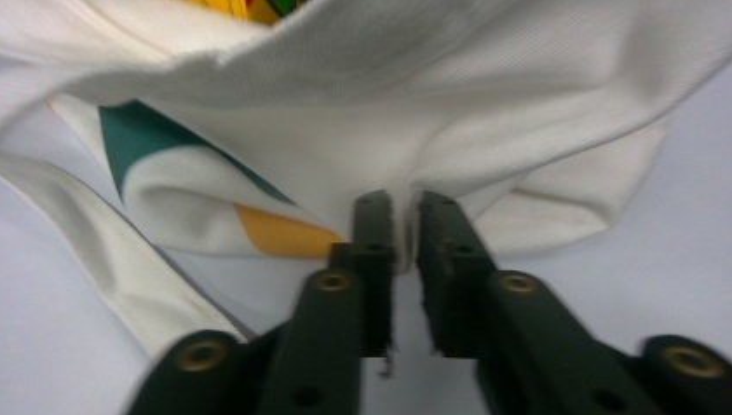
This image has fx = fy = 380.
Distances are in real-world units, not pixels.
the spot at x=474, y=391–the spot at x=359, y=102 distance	107mm
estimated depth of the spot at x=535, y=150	96mm
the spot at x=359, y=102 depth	92mm
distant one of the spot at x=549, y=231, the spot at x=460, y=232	The spot at x=549, y=231
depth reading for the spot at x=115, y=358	124mm
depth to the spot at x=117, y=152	110mm
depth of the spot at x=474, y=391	133mm
